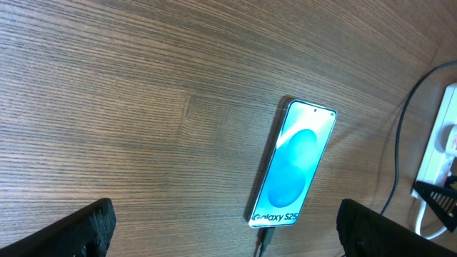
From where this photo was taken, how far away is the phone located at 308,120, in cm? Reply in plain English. Looking through the camera, the phone located at 308,120 is about 23.4 cm away.
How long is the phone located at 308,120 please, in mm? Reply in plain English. The estimated length of the phone located at 308,120 is 143 mm.
